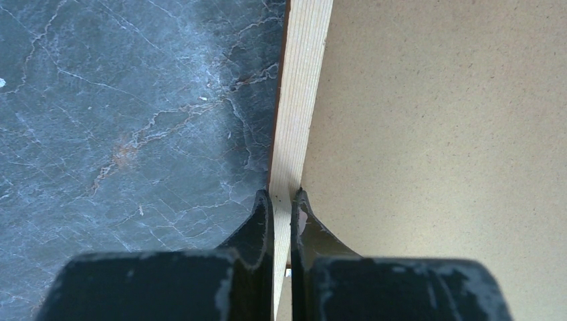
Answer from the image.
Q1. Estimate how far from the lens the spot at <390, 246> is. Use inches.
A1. 7.4 in.

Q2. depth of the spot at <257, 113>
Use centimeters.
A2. 13.8 cm.

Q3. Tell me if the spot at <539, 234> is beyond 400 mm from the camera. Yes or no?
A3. No.

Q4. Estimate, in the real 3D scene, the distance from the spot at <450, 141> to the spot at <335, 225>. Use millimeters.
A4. 79 mm.

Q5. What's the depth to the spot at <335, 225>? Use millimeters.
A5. 176 mm.

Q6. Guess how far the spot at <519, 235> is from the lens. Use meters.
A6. 0.188 m.

